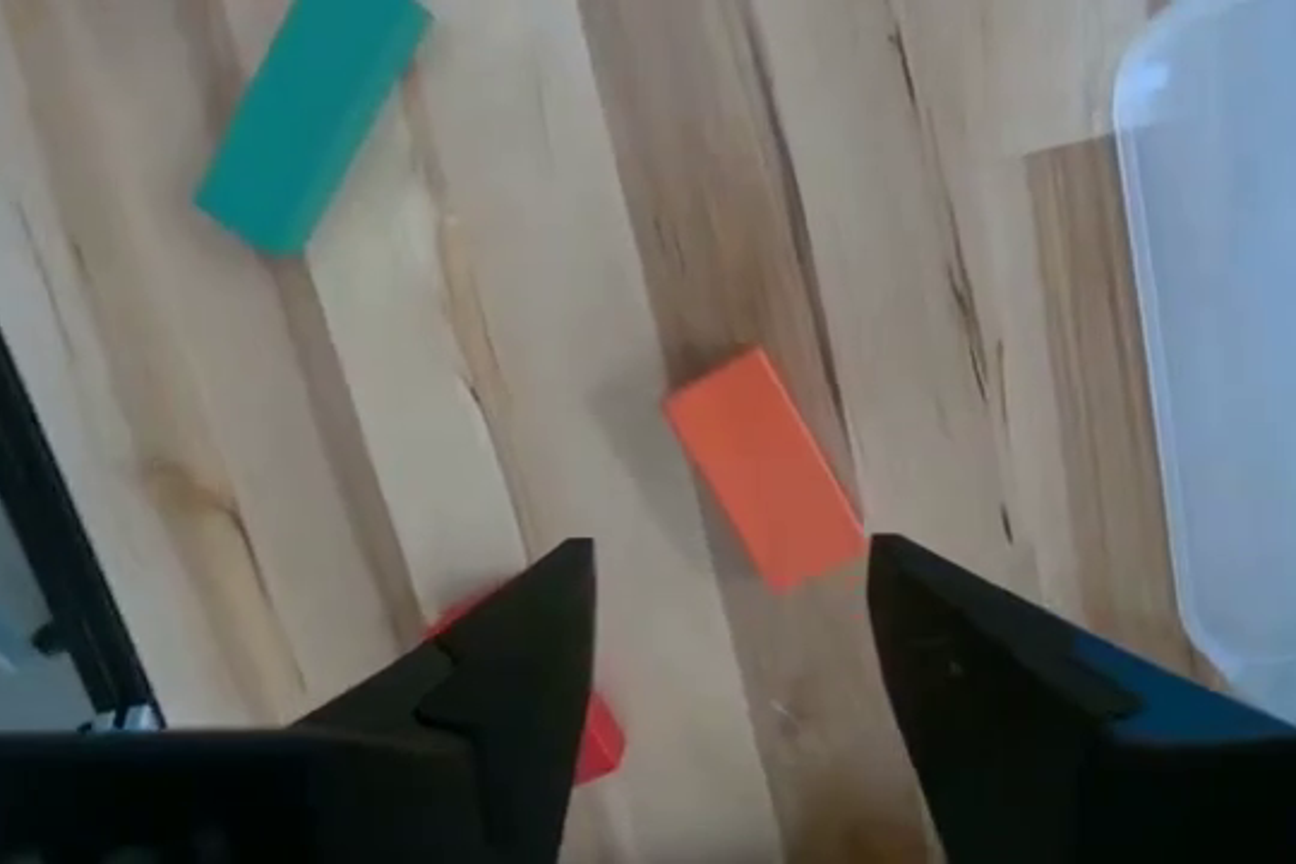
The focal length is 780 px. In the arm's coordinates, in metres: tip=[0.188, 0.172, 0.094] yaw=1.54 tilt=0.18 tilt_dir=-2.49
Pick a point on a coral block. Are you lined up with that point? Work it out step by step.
Coral block: pixel (766, 464)
Where the gripper would land: (753, 426)
Offset right in the image: about 0.003 m
Offset up in the image: about -0.011 m
Image right, in the arm's axes = (cos(yaw), sin(yaw)) = (cos(1.54), sin(1.54)) = (0.031, 1.000)
Image up, in the arm's axes = (-sin(yaw), cos(yaw)) = (-1.000, 0.031)
Move = offset right * image right + offset up * image up = 0.003 * (0.031, 1.000) + (-0.011) * (-1.000, 0.031) = (0.011, 0.003) m
Target = tip + move = (0.188, 0.172) + (0.011, 0.003) = (0.199, 0.175) m
Distance to move = sqrt(0.011^2 + 0.003^2) = 0.011 m
Lined up (within 0.02 m)? 0.011 < 0.02, so yes
